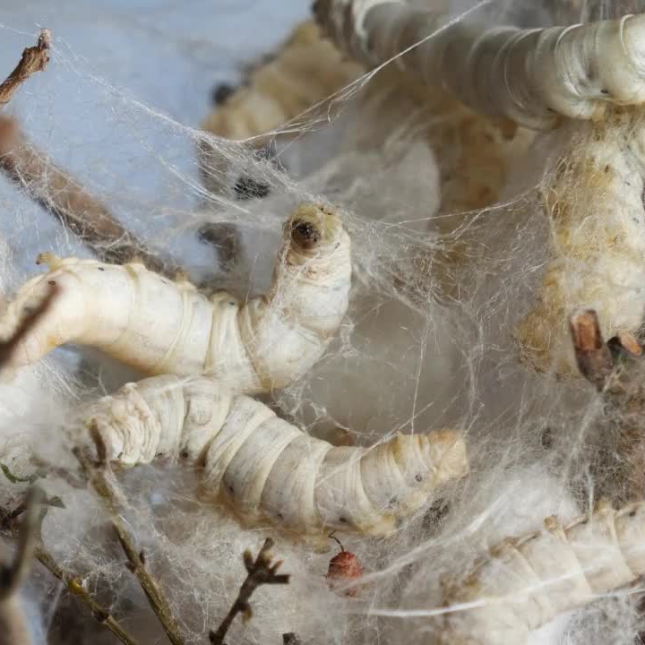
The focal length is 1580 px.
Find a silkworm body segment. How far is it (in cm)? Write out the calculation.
Location: (274, 458)
Endpoints: (91, 413), (432, 493)
Apparent size = sqrt((432 - 91)^2 + (493 - 413)^2) = 350 px
Real size: about 5.3 cm
Distance = focal length * real size / apparent size = 1580 * 5.3 / 350 = 23.9 cm
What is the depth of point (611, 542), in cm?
22.6
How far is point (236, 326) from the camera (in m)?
0.26
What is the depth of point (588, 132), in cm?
26.8
